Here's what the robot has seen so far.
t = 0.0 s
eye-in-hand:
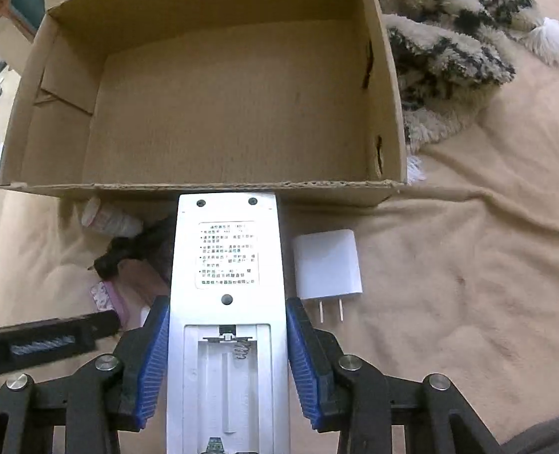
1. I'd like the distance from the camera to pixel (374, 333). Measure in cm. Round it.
Roughly 19 cm
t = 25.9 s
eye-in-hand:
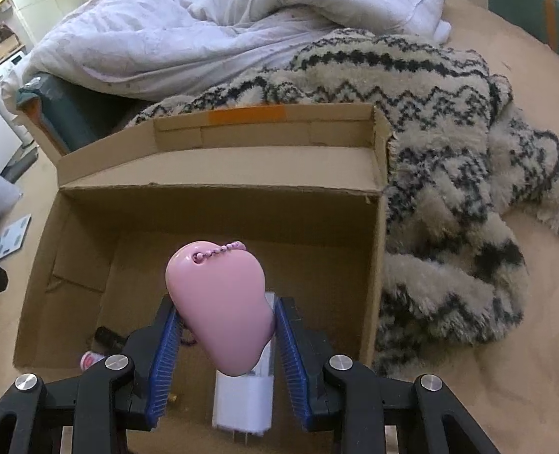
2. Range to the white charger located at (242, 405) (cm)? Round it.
Roughly 19 cm
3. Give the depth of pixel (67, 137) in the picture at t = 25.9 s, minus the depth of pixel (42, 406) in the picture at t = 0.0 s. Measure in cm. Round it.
43 cm
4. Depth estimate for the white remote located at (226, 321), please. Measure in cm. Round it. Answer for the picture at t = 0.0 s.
Roughly 11 cm
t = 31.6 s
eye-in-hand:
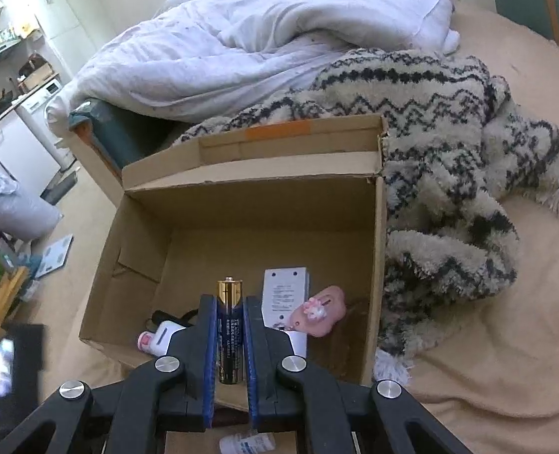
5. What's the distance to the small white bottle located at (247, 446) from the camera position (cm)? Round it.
Roughly 22 cm
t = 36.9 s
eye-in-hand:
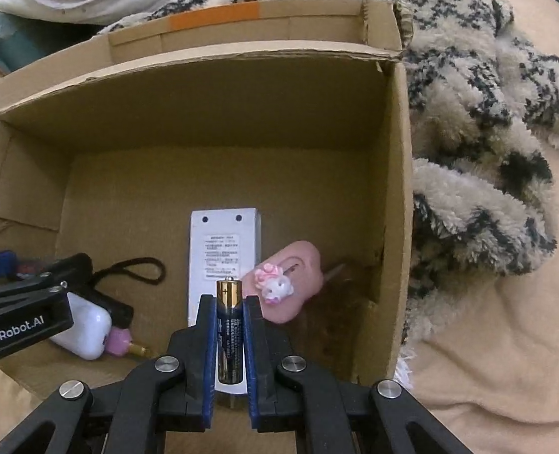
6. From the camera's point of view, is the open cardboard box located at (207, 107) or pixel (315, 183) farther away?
Pixel (315, 183)
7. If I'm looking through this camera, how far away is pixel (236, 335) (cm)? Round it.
Roughly 11 cm
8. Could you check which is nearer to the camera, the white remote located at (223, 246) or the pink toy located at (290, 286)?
The pink toy
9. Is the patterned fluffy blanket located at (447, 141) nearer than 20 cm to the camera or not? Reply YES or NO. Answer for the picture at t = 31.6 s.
NO
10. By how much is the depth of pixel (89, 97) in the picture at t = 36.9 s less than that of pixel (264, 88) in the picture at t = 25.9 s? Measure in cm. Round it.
25 cm
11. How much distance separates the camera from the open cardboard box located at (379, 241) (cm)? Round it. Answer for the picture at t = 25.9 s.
Roughly 16 cm
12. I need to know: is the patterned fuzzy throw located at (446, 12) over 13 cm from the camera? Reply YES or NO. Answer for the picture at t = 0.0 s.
YES
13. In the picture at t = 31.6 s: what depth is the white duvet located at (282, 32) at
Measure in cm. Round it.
Roughly 62 cm
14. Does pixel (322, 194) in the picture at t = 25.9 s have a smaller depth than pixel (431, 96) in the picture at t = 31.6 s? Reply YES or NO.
YES
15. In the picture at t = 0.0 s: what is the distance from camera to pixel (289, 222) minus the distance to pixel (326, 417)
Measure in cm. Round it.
Roughly 16 cm
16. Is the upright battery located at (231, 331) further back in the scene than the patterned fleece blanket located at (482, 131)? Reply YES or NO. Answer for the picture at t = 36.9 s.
NO
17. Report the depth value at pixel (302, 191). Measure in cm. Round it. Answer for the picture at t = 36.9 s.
Roughly 21 cm
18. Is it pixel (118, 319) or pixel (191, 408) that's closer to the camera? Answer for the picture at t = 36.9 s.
Pixel (191, 408)
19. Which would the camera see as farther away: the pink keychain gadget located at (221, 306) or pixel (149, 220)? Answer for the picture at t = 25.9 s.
Pixel (149, 220)
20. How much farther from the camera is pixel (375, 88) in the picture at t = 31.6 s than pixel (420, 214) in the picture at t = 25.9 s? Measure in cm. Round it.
17 cm
